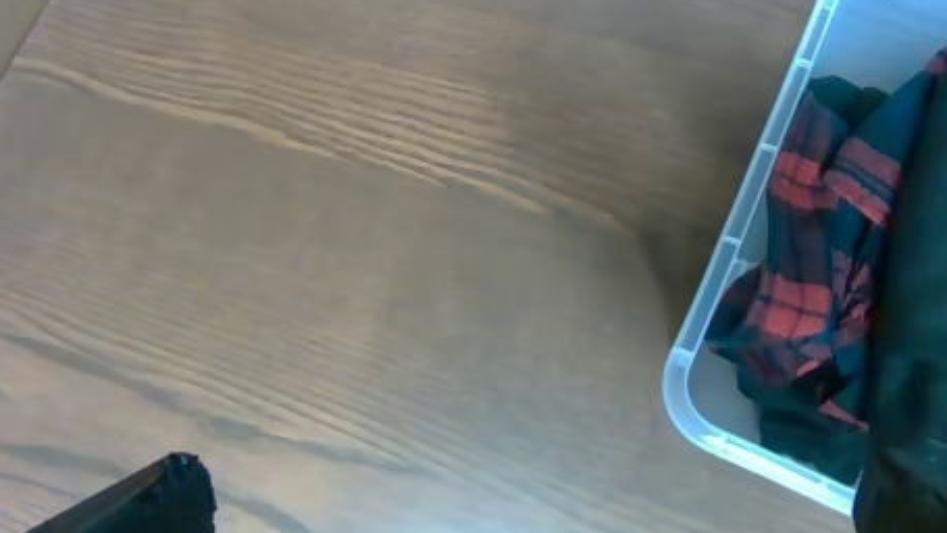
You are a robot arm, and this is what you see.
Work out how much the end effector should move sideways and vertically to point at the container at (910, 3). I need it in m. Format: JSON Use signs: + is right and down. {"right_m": 0.212, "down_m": -0.031}
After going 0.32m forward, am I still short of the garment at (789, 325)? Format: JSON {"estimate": false}
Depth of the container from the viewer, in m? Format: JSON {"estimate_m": 0.362}
